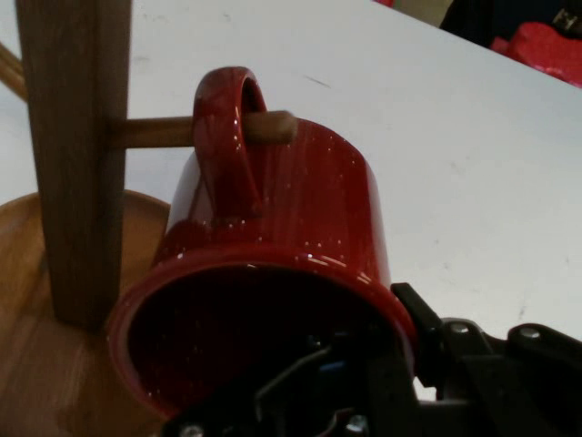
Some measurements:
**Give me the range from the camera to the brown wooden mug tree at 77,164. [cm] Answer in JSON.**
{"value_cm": 17.9}

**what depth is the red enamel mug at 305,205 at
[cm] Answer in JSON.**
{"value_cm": 14.9}

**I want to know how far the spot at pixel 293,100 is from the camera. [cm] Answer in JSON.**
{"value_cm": 44.0}

